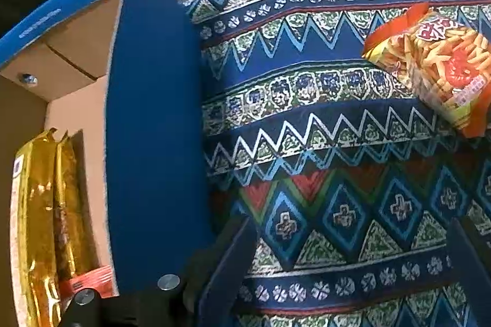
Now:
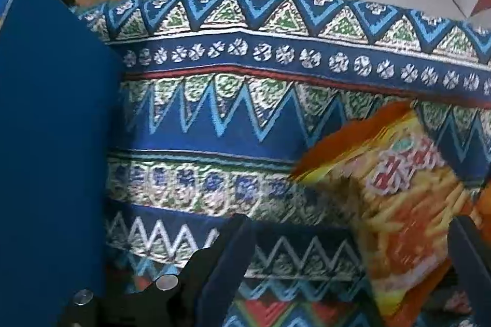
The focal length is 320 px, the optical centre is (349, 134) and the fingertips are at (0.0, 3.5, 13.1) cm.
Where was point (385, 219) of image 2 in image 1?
[436, 54]
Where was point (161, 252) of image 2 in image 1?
[266, 153]
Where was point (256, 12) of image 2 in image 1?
out of view
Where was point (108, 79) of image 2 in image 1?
[194, 48]
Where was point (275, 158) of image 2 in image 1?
[345, 58]
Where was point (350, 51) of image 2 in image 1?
out of view
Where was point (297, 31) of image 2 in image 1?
out of view
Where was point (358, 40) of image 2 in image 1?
out of view
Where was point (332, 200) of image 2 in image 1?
[395, 77]
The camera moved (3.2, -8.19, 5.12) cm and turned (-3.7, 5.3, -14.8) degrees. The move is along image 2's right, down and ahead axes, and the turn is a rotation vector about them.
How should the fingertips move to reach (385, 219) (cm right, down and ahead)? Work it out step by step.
In image 1: (436, 54)
Lens distortion: small
With the camera's turn undone = (436, 54) rotated by (3.7, -5.3, 14.8) degrees = (426, 55)
Parallax in y = 55 − 219 = -164 px
Pixels from centre = 55 − 134 = -79 px
Depth = (focal length × move down − pixels from centre × move ahead) ÷ parallax = (320 × (-8.19) − (-79) × 5.12) ÷ (-164) = (-2620.8 − (-404.48)) ÷ (-164) = -2216.32 ÷ (-164) = 13.5 cm
Right of the camera = (x − centre x) × depth ÷ focal length = (385 − 349) × 13.5 ÷ 320 = 1.5 cm
Down from the camera = (y − centre y) × depth ÷ focal length = (219 − 134) × 13.5 ÷ 320 = 3.6 cm
From the fingertips = (right, down, depth) − fingertips = (1.5, 3.6, 13.5) − (0.0, 3.5, 13.1) = (1.5, 0.1, 0.4) cm
Between the fingers? yes
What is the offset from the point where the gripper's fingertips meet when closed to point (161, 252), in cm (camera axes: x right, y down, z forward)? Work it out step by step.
In image 1: (266, 153)
Lens distortion: too large to triangulate
Depth ≈ 14.4 cm
Right of the camera ≈ -10.3 cm
Down from the camera ≈ 6.5 cm
From the fingertips = (right, down, depth) − fingertips = (-10.3, 6.5, 14.4) − (0.0, 3.5, 13.1) = (-10.3, 3.0, 1.3) cm
Between the fingers? no
